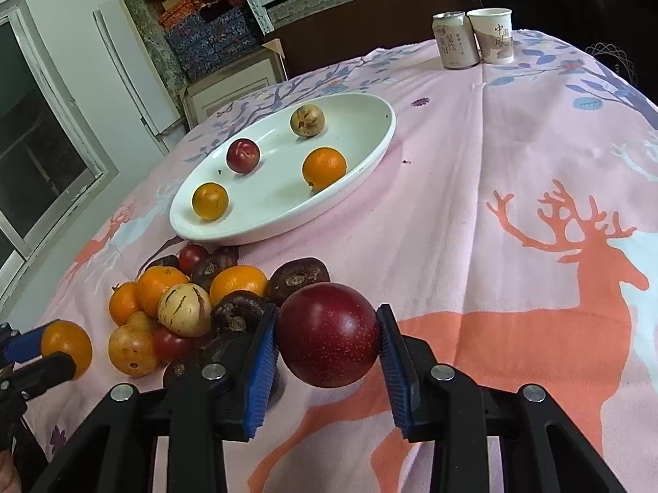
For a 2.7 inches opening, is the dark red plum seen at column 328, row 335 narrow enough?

Yes

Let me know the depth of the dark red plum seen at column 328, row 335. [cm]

10 centimetres

